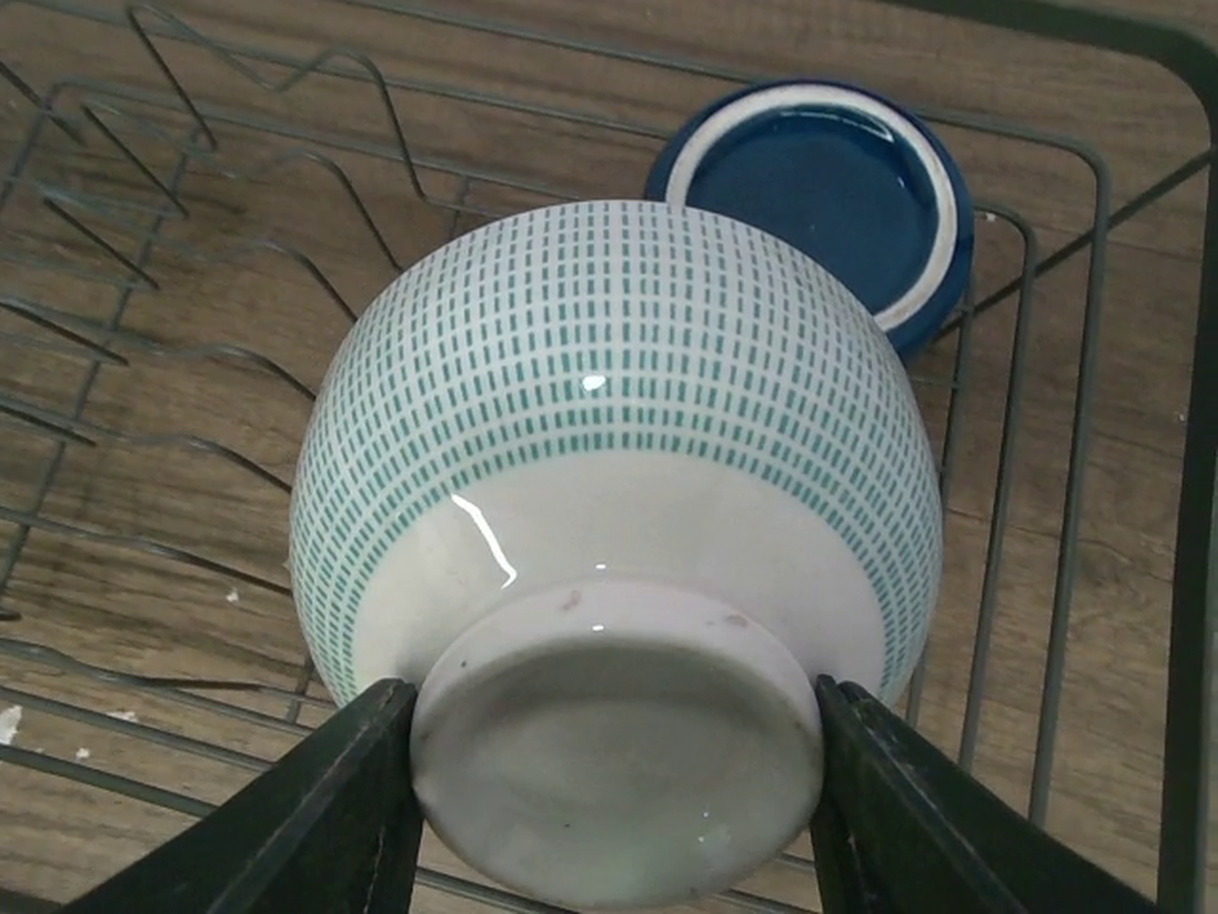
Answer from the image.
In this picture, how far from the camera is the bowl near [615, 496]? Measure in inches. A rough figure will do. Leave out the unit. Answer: 3
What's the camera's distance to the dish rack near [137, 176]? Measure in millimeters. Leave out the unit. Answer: 303
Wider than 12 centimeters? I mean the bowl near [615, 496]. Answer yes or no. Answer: No.
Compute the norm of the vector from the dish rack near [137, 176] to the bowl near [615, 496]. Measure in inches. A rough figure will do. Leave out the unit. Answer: 12
